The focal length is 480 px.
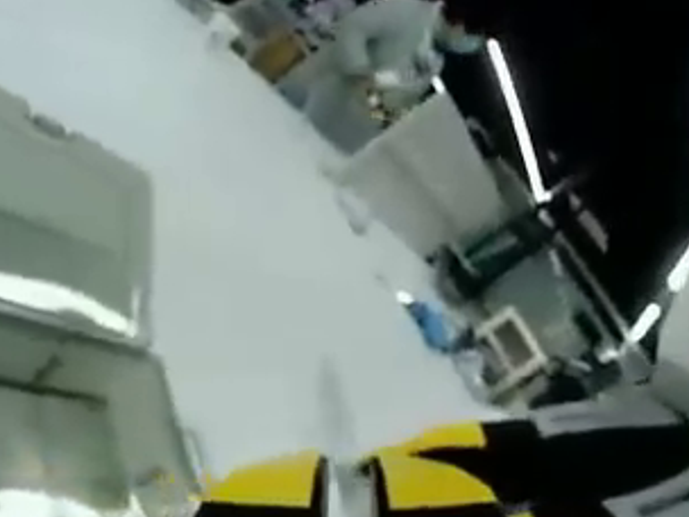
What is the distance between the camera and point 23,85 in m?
0.326

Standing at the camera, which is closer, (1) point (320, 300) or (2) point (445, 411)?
(1) point (320, 300)

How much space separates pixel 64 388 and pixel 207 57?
0.860 meters

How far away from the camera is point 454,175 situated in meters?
1.455

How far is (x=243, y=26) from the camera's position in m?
2.665

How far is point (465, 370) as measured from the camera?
1152 mm

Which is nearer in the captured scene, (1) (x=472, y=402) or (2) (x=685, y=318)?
(2) (x=685, y=318)

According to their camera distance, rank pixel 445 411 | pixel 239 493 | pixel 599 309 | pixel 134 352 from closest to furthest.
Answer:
pixel 239 493, pixel 134 352, pixel 445 411, pixel 599 309

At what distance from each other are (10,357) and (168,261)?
215 mm

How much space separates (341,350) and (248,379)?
0.225 m

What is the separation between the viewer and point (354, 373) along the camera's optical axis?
0.592 metres

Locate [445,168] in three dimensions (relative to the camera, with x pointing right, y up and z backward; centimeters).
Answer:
(30.2, 26.7, -140.4)

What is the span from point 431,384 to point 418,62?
1.262 metres

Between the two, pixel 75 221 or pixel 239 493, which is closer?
pixel 239 493

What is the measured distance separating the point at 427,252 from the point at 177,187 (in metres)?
1.391

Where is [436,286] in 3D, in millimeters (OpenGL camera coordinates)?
(326, -100, -1690)

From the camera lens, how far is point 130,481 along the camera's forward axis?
219mm

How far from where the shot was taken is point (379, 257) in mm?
1162

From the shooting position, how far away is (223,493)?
87mm

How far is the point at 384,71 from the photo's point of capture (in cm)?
162.0

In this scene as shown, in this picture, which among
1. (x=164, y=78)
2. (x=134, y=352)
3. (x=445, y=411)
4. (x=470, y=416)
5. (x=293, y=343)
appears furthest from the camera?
(x=470, y=416)

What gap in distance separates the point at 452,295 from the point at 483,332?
0.544 m

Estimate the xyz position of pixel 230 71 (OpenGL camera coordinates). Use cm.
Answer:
(-26.1, 42.6, -102.2)
